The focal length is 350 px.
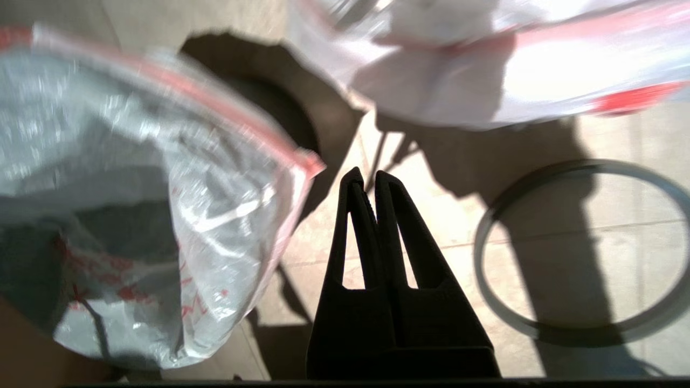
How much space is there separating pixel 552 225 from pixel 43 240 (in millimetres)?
550

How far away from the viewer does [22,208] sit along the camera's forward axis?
283 mm

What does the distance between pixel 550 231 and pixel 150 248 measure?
0.464m

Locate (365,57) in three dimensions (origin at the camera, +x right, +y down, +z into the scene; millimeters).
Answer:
(12, -86, 217)

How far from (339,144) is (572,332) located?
0.418 m

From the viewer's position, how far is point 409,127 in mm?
443

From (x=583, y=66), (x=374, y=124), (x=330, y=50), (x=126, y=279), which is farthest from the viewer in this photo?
(x=374, y=124)

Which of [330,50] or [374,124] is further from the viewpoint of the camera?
[374,124]

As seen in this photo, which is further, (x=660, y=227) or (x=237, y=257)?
(x=660, y=227)

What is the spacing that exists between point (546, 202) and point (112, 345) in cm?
48.7

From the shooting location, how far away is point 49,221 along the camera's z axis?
0.304 metres

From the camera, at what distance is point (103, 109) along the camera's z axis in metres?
0.217

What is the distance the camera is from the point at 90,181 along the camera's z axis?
11.24 inches

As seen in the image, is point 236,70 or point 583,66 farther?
point 236,70

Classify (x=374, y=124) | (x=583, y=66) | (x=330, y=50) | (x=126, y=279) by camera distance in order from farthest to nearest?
(x=374, y=124) → (x=126, y=279) → (x=330, y=50) → (x=583, y=66)

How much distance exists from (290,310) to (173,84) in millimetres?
467

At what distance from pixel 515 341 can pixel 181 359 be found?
0.456 metres

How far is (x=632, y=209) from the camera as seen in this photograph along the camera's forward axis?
1.342 feet

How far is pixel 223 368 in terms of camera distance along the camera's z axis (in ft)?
2.236

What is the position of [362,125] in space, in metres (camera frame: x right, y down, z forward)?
(0.021, -0.092, 0.457)

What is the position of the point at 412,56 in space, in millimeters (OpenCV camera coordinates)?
(39, -81, 203)

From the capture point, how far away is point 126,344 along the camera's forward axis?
29.4cm

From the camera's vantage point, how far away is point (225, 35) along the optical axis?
44.4cm
